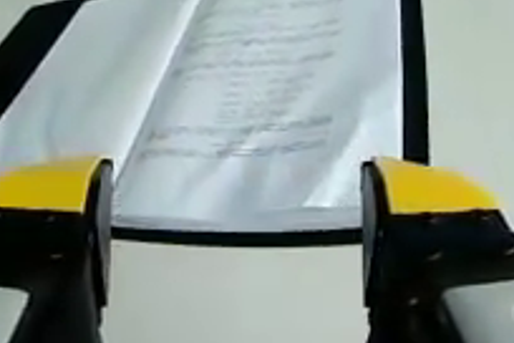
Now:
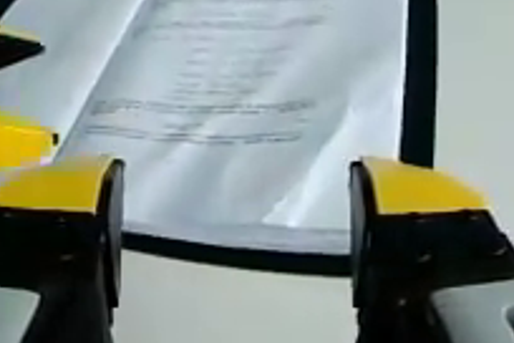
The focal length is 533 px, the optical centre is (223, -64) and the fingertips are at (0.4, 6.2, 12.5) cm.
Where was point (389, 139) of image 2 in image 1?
[393, 145]
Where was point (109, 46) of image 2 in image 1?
[151, 86]
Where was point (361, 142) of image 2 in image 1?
[373, 146]
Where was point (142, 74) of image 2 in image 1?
[186, 106]
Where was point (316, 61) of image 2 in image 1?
[331, 86]
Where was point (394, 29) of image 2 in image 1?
[391, 58]
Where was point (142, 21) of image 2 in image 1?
[178, 64]
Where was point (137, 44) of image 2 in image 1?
[177, 82]
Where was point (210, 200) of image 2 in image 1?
[257, 196]
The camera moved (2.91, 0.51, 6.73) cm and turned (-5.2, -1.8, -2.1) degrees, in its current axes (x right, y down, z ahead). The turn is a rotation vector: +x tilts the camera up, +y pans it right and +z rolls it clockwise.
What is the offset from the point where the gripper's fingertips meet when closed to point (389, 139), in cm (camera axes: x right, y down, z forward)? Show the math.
Match in image 1: (393, 145)
Lens distortion: too large to triangulate
Depth ~ 20.8 cm
Right of the camera ~ 7.1 cm
Down from the camera ~ 8.7 cm
From the fingertips = (right, down, depth) - fingertips = (7.1, 8.7, 20.8) - (0.4, 6.2, 12.5) = (6.7, 2.5, 8.3) cm
Between the fingers? no
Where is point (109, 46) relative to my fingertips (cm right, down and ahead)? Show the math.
Match in image 1: (151, 86)
Lens distortion: small
Without the rotation = (151, 86) rotated by (5.2, 1.8, 2.1) degrees = (165, 32)
Disparity in x = 165 - 109 = 56 px
Pixels from centre = 165 - 223 = -58 px
Depth = (focal length * move right - pixels from centre * move ahead) / disparity = (533 * 2.91 - (-58) * 6.73) / 56 = (1551.03 - (-390.34)) / 56 = 1941.37 / 56 = 34.7 cm
Right of the camera ~ -7.6 cm
Down from the camera ~ 7.4 cm
From the fingertips = (right, down, depth) - fingertips = (-7.6, 7.4, 34.7) - (0.4, 6.2, 12.5) = (-8.0, 1.2, 22.2) cm
Between the fingers? no
